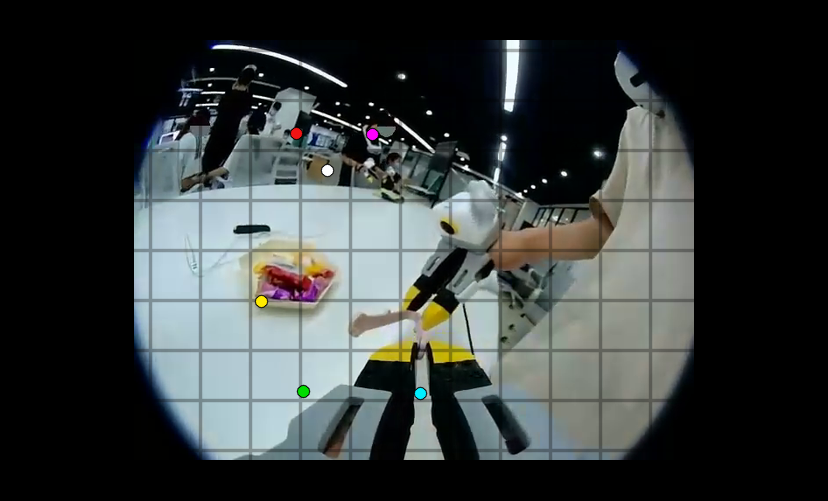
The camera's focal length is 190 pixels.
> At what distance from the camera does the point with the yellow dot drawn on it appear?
About 207 mm.
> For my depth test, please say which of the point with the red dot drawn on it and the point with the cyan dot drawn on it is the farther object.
The point with the red dot drawn on it.
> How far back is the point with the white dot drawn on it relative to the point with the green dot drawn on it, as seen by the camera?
About 3608 mm.
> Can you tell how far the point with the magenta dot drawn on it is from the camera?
About 1278 mm.
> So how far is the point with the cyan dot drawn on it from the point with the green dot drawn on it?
About 167 mm.
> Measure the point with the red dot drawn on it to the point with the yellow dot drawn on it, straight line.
About 3926 mm.
